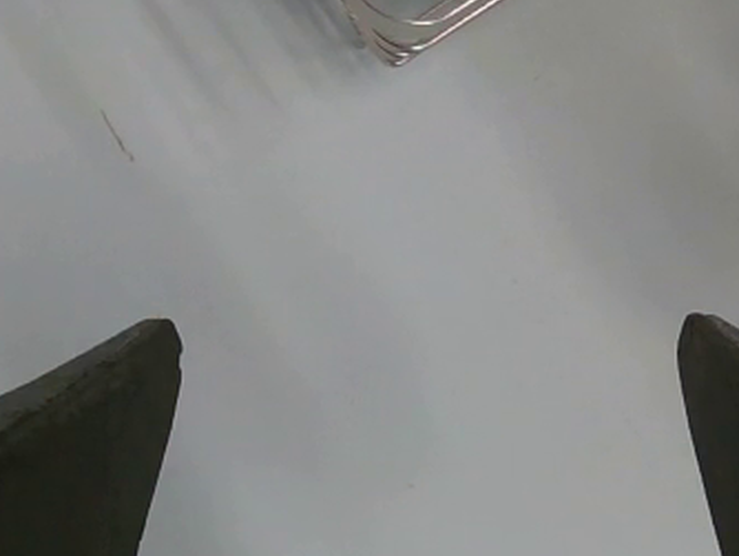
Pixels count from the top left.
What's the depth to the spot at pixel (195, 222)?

Maybe 35.5 centimetres.

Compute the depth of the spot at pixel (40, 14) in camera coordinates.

The spot at pixel (40, 14) sits about 35.6 centimetres away.

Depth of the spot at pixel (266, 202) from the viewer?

The camera is 35.8 centimetres from the spot at pixel (266, 202).

